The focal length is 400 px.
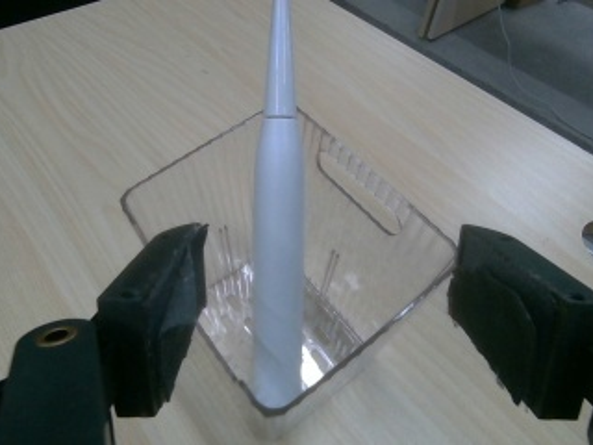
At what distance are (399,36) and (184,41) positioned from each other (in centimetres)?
160.0

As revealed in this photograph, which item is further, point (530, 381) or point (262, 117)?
point (262, 117)

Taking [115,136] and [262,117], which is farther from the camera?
[115,136]

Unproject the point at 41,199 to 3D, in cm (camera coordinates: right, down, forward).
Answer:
(-18.7, -1.7, 29.0)

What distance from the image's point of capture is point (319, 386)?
126 millimetres

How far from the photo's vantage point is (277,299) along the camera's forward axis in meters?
0.174

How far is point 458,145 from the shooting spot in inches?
14.23

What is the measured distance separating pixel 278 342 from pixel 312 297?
3.44 inches

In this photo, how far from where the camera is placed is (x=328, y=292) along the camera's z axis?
255 millimetres

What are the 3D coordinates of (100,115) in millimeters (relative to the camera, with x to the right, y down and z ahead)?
(-170, -93, 347)

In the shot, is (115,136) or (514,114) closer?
(115,136)

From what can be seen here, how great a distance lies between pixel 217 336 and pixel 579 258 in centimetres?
26.7

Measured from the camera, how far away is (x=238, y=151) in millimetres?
194

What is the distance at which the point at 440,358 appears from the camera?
24.5cm

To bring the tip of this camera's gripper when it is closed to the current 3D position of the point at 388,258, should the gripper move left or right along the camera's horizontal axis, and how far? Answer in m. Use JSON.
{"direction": "right", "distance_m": 0.035}

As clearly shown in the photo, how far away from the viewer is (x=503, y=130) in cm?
37.9

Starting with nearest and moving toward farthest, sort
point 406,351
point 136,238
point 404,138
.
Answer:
point 406,351
point 136,238
point 404,138

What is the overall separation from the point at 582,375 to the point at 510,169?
0.318 meters

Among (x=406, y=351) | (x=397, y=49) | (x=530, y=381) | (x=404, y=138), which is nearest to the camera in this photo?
(x=530, y=381)

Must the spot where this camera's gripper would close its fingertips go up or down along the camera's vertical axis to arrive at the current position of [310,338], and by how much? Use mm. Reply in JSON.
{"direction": "down", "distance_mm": 63}

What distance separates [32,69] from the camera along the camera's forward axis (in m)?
0.377

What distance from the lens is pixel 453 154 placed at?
0.353 m

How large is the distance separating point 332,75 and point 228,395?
1.042 ft

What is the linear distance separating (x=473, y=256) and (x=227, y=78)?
351 mm

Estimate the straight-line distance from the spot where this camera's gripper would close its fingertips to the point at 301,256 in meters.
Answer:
0.066

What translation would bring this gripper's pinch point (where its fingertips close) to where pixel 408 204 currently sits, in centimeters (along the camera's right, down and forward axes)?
(3.7, -1.6, 4.8)

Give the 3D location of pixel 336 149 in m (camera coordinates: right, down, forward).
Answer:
(0.018, -0.033, 0.181)
